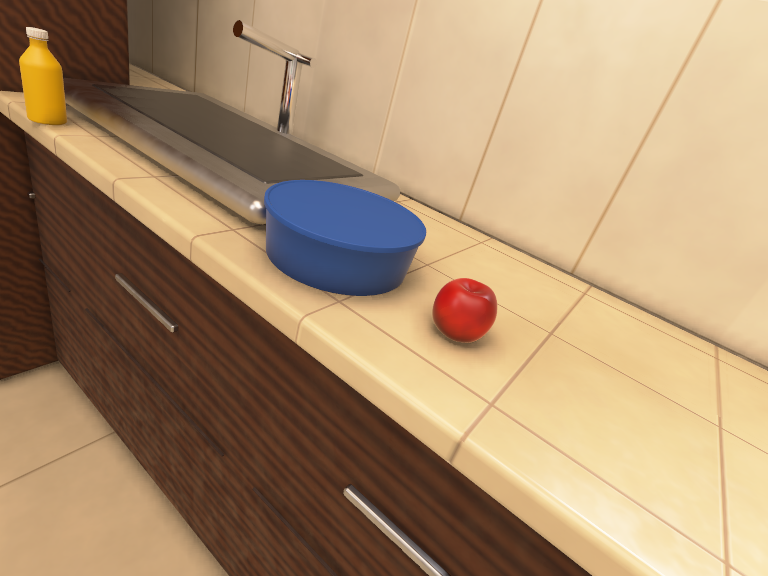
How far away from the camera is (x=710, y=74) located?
738 mm

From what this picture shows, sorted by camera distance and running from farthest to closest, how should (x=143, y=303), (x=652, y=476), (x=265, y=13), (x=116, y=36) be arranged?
(x=265, y=13), (x=116, y=36), (x=143, y=303), (x=652, y=476)

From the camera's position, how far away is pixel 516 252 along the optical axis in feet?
3.266

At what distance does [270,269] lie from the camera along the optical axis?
2.081 ft

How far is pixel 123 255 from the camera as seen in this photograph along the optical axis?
93.9cm

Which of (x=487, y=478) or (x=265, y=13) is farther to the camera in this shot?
(x=265, y=13)

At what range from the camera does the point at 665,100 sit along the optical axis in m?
0.783

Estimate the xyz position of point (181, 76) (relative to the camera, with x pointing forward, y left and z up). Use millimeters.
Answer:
(1629, 784, 819)

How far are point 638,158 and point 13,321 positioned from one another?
1756 mm

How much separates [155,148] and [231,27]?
81.1 centimetres

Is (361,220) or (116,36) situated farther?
(116,36)

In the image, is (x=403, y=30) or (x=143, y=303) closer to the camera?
(x=143, y=303)

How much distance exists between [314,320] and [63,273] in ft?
3.480

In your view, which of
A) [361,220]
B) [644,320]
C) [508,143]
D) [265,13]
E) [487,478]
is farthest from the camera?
[265,13]

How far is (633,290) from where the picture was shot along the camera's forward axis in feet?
2.936

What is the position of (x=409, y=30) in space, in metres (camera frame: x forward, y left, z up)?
(1.041, -0.063, 0.637)

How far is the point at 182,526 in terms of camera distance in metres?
1.137

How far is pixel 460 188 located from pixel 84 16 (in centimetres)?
106.8

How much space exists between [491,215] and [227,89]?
1.074 metres

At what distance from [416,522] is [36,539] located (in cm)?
103.4

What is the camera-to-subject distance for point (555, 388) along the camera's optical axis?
56.1 cm

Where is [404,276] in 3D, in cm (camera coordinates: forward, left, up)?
(69.4, -3.4, 1.9)

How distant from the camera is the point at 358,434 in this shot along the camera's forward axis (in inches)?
24.31
